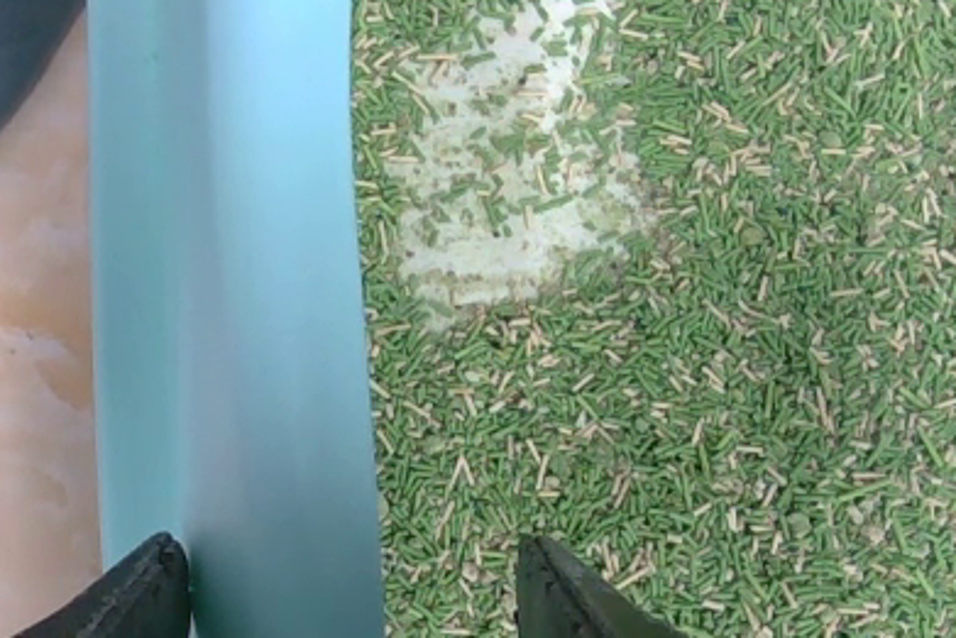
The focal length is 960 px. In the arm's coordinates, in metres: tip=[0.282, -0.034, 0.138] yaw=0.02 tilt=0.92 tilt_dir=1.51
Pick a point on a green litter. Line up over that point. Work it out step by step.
Green litter: pixel (742, 174)
Spot straight below the gripper: (355, 561)
Offset right in the picture: about 0.123 m
Offset up in the picture: about 0.101 m
Picture right, in the arm's axes = (cos(yaw), sin(yaw)) = (cos(0.02), sin(0.02)) = (1.000, 0.020)
Picture up, in the arm's axes = (-sin(yaw), cos(yaw)) = (-0.020, 1.000)
Move = offset right * picture right + offset up * picture up = 0.123 * (1.000, 0.020) + 0.101 * (-0.020, 1.000) = (0.121, 0.103) m
New position = tip + move = (0.282, -0.034) + (0.121, 0.103) = (0.403, 0.069) m
Length of the move = sqrt(0.121^2 + 0.103^2) = 0.159 m
Lined up before moving (within 0.02 m)? 0.159 >= 0.02, so no
